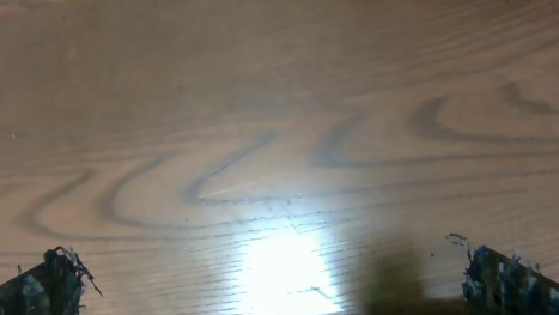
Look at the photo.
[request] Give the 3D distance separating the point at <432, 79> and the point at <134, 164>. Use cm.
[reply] about 30.0 cm
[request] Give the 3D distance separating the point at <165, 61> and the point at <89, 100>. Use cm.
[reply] about 9.4 cm
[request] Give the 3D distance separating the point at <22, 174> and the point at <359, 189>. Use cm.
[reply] about 36.2 cm
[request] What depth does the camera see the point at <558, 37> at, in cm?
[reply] about 33.2 cm
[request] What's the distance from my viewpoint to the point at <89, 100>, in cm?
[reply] about 39.5 cm
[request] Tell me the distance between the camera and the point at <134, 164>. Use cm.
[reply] about 39.7 cm
